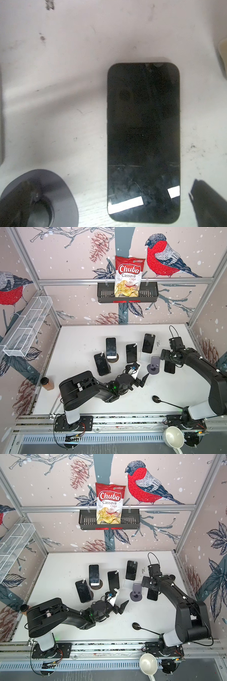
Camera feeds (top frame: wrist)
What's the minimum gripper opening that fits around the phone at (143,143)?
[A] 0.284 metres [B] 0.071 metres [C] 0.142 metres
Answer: [B] 0.071 metres
